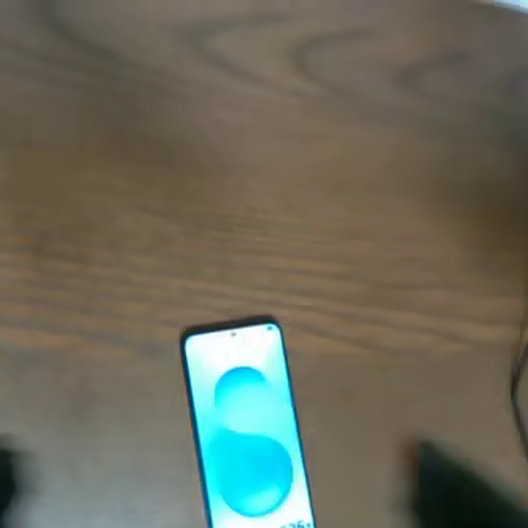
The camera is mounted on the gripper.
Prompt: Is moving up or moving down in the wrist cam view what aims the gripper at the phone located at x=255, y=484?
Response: down

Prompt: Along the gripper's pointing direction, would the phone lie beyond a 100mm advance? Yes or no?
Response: yes

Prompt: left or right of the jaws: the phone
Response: right

